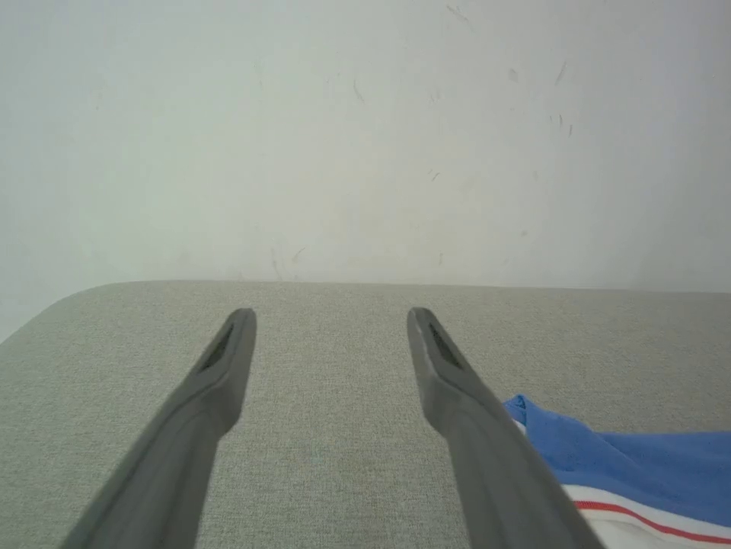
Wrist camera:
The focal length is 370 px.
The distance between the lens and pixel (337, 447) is 24 cm.
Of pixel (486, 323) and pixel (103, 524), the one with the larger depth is pixel (486, 323).
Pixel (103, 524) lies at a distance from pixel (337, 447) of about 21 cm.
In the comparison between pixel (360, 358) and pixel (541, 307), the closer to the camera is pixel (360, 358).
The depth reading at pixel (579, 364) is 33 cm.
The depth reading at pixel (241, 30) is 45 cm.
